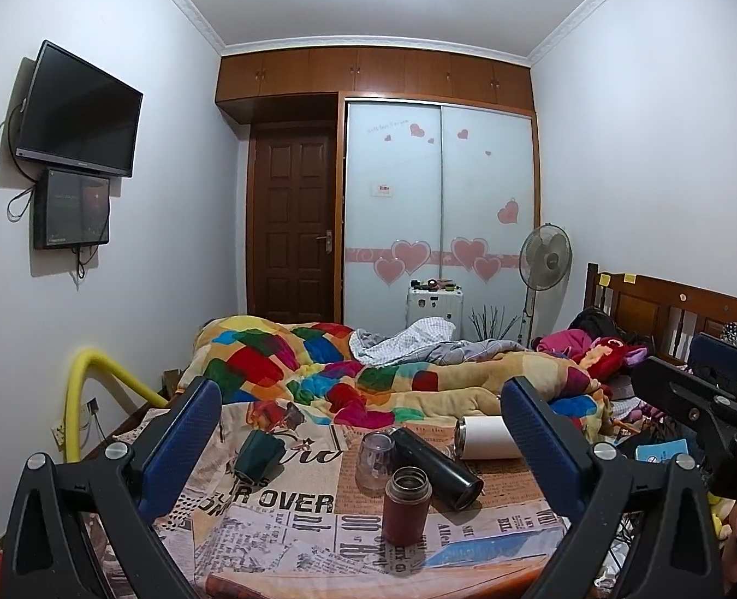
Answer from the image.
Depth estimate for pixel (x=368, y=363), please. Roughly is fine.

4 feet

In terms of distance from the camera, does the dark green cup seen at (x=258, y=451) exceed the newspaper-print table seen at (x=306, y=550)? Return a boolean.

True

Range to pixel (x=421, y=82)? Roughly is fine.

7 feet

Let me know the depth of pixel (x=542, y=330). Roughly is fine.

8 feet

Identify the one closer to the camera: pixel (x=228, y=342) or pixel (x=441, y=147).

Pixel (x=228, y=342)

